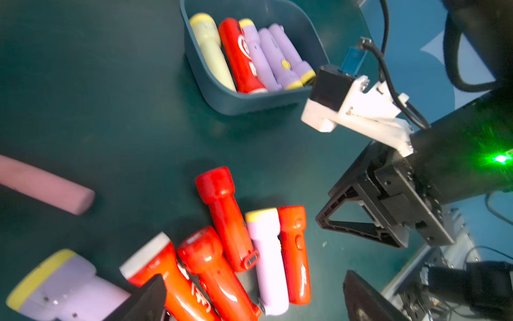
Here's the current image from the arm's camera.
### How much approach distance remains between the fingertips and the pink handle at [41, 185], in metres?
0.076 m

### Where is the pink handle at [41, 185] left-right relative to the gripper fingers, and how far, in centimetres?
19.0 cm to the left

